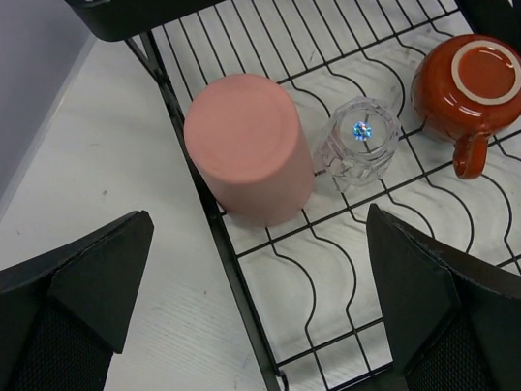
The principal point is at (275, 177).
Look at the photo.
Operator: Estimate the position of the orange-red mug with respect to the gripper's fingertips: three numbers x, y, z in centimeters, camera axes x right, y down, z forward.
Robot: (14.6, -8.8, 11.7)
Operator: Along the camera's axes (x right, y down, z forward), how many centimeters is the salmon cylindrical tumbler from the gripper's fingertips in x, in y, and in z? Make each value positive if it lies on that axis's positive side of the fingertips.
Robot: (-0.6, -4.1, 4.1)
